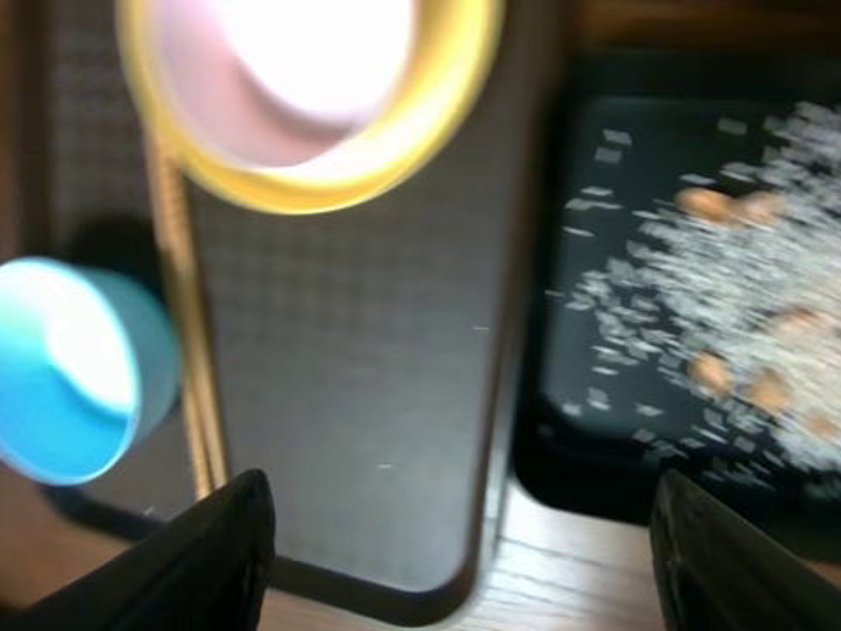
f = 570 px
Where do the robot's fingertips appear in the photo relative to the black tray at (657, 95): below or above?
below

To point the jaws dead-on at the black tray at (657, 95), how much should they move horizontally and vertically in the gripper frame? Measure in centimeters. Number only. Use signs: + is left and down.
(-8.5, -5.5)

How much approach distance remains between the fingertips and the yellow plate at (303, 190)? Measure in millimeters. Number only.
201

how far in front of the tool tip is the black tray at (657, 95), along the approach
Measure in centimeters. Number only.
18.7

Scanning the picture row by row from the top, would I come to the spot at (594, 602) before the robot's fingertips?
no

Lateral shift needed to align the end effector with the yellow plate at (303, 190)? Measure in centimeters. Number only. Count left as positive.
7.5

